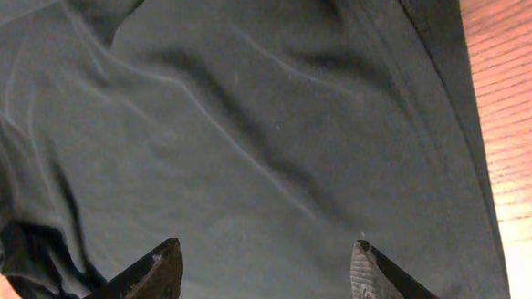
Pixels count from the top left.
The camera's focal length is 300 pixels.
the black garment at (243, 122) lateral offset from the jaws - 1.7 cm left
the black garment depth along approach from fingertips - 11.7 cm
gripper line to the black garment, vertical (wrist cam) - 0.8 cm up
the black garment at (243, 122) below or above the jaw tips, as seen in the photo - above
